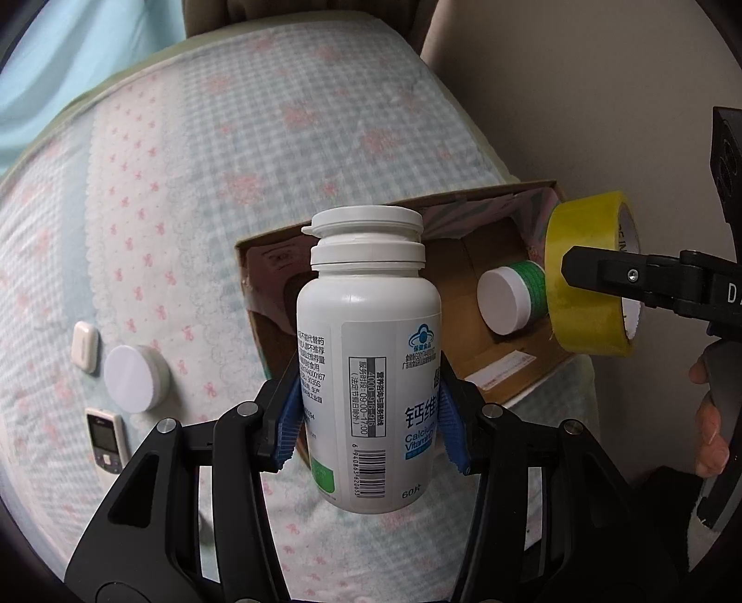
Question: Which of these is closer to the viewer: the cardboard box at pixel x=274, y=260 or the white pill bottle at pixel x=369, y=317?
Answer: The white pill bottle

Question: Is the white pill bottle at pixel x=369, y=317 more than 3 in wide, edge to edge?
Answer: Nope

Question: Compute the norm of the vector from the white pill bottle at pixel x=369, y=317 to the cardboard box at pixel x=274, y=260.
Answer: Approximately 6 in

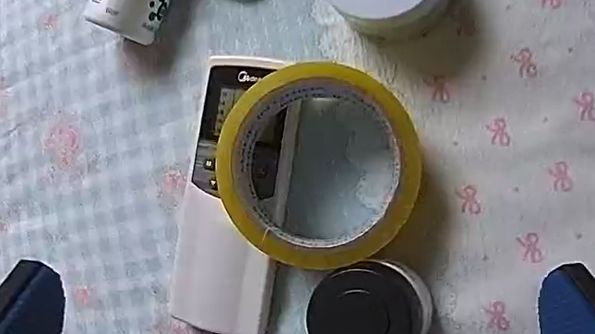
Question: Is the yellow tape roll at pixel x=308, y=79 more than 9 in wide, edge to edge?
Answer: Nope

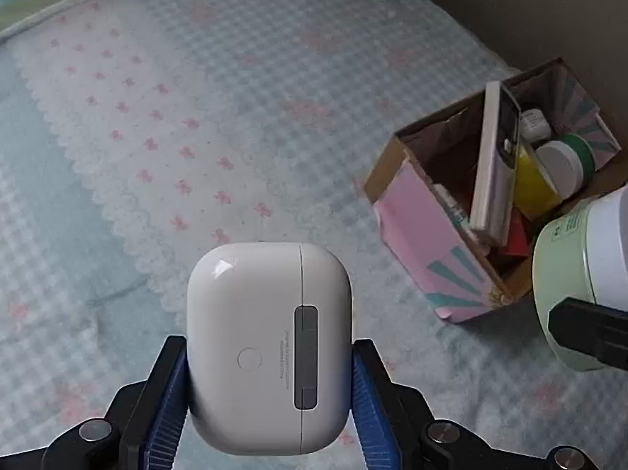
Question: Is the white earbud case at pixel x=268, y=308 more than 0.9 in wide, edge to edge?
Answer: Yep

